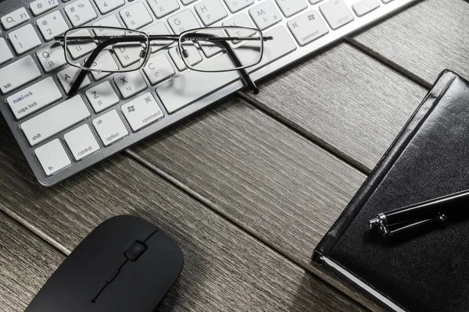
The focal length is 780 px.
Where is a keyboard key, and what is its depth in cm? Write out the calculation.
Location: (216, 81)
Edge pixels: (161, 100), (291, 39)
Span in the image = √((291 - 161)² + (100 - 39)²) = 144 px
Physical span ≈ 8.9 cm
Depth = focal length · physical span / span in the image = 780 · 8.9 / 144 = 48.2 cm
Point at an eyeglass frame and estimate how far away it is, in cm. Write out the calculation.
Location: (163, 38)
Edge pixels: (65, 52), (263, 49)
Span in the image = √((263 - 65)² + (52 - 49)²) = 198 px
Physical span ≈ 12.2 cm
Depth = focal length · physical span / span in the image = 780 · 12.2 / 198 = 48.1 cm
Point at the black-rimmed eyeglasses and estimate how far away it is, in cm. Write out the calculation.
Location: (144, 44)
Edge pixels: (64, 50), (263, 50)
Span in the image = 263 - 64 = 199 px
Physical span ≈ 12.3 cm
Depth = focal length · physical span / span in the image = 780 · 12.3 / 199 = 48.2 cm
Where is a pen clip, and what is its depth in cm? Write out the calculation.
Location: (402, 225)
Edge pixels: (370, 228), (445, 220)
Span in the image = √((445 - 370)² + (228 - 220)²) = 75 px
Physical span ≈ 4.4 cm
Depth = focal length · physical span / span in the image = 780 · 4.4 / 75 = 45.8 cm
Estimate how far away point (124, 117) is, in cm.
47.4
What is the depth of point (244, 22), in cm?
49.2
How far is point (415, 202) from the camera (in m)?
0.453
